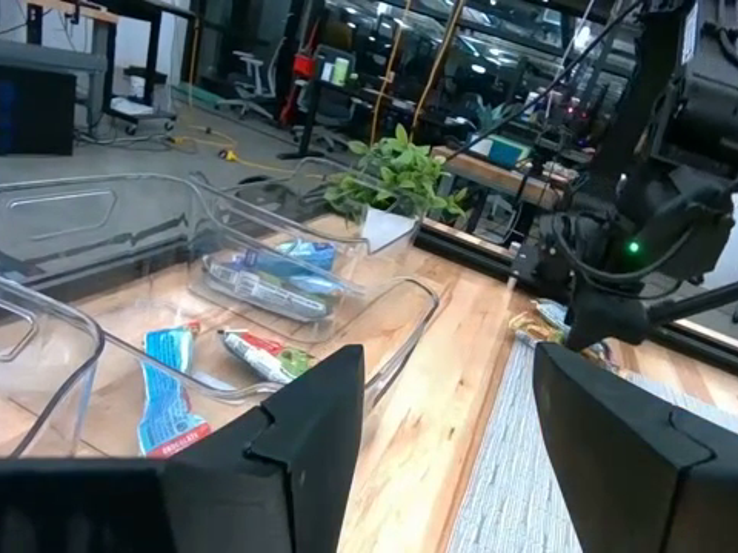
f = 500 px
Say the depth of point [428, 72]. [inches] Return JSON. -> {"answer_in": 161.4}
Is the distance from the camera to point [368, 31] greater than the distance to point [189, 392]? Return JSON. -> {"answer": true}
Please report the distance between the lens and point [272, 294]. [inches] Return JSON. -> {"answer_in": 18.6}
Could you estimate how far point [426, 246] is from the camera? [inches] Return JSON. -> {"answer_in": 30.5}
